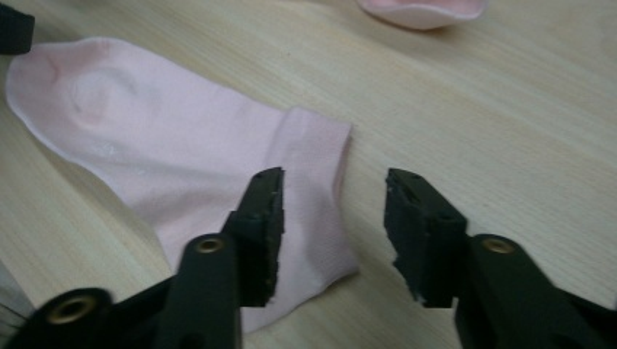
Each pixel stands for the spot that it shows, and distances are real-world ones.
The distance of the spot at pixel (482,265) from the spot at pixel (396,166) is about 7.7 cm.
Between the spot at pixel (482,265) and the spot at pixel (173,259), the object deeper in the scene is the spot at pixel (173,259).
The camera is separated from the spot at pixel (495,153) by 13.1 cm.
